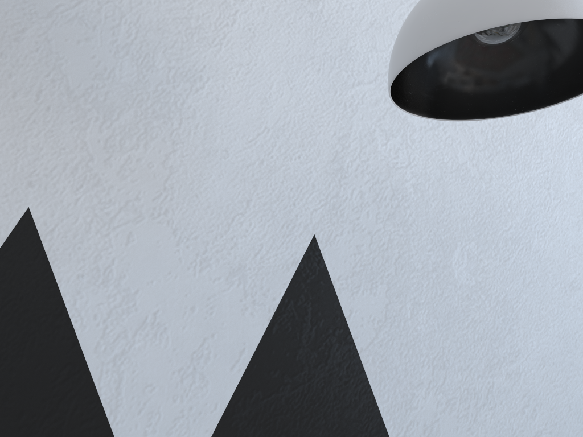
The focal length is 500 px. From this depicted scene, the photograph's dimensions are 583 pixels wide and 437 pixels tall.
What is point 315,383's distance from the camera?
0.60m

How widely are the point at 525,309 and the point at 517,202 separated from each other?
16 cm

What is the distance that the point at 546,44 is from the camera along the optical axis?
0.50 meters

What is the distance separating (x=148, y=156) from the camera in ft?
1.88

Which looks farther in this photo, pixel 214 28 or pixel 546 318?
pixel 546 318

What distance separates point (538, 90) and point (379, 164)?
213 millimetres

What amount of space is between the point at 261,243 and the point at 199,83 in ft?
0.67

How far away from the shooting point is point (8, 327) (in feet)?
1.65

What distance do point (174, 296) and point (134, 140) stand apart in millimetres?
181

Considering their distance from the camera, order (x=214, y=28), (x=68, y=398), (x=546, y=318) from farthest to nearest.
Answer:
(x=546, y=318)
(x=214, y=28)
(x=68, y=398)

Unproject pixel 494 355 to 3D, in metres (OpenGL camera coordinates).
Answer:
(0.28, -0.18, -0.69)

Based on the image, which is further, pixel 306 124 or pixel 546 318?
pixel 546 318

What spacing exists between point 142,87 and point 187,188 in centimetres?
13

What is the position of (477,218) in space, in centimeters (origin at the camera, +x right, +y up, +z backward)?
(26, 1, -71)

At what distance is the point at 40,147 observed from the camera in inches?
21.1

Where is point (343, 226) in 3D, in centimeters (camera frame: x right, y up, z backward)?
(7, 0, -64)

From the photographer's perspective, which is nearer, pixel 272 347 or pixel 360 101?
pixel 272 347

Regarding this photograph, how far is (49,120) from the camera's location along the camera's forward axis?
0.54 metres

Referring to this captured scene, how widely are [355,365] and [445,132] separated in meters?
0.35

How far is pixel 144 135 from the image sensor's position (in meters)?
0.57

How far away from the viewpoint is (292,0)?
26.2 inches

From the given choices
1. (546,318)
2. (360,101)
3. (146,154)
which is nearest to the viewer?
(146,154)

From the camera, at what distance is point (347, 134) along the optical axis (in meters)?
0.66
